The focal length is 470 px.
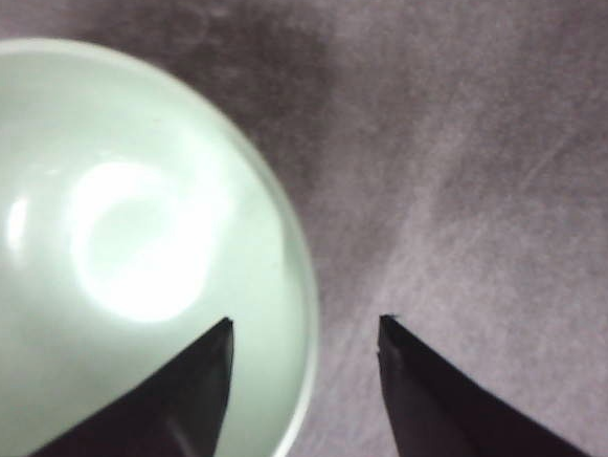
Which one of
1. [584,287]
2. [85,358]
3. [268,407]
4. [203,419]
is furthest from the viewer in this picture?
[85,358]

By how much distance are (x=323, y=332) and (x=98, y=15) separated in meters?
0.13

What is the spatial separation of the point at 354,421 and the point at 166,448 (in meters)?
0.11

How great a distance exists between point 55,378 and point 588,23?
0.712ft

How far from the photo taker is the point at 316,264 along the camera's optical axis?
0.551 ft

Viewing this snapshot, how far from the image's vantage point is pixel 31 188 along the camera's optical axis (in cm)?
17.4

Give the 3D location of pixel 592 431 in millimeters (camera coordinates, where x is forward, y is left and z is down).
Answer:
(169, -102, 72)

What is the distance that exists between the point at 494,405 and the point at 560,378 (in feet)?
0.34

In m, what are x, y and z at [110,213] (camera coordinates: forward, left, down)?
(0.172, 0.070, -0.006)

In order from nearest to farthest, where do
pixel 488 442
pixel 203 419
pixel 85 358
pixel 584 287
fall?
pixel 488 442 → pixel 203 419 → pixel 584 287 → pixel 85 358

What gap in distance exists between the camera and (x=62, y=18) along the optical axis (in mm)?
160

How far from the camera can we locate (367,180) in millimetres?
160

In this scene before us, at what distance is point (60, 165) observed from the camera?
0.17 metres

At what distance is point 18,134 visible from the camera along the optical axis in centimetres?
15.0

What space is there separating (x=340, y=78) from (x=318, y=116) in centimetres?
1.4

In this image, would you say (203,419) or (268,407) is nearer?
(203,419)

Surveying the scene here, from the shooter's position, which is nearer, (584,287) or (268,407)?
(268,407)

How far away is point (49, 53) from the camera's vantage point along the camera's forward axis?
109mm

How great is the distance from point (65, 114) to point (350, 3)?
9.5cm

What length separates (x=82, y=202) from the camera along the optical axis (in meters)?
0.17

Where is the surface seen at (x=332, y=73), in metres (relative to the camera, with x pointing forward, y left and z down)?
(0.155, -0.009, -0.051)

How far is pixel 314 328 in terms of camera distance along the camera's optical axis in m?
0.11

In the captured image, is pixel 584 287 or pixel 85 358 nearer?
pixel 584 287
